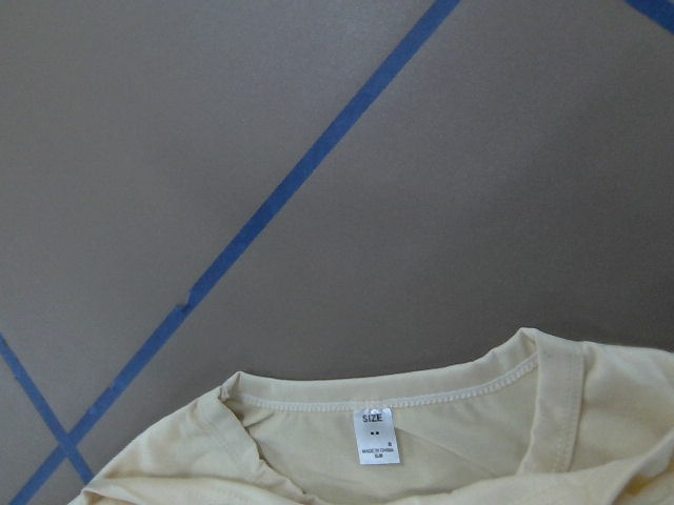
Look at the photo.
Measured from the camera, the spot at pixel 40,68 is 13.1in away.
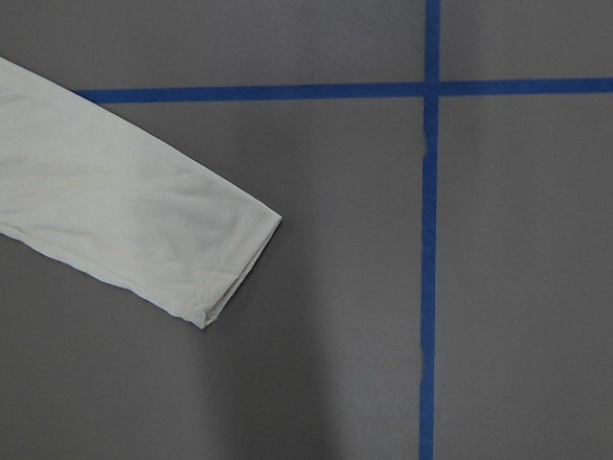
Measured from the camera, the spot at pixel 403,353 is 13.6in away.
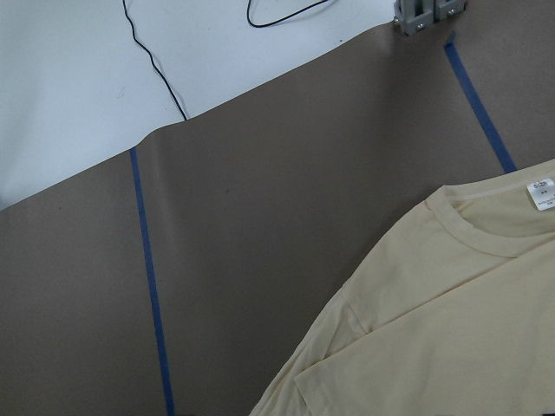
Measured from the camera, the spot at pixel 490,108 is 15.3in away.
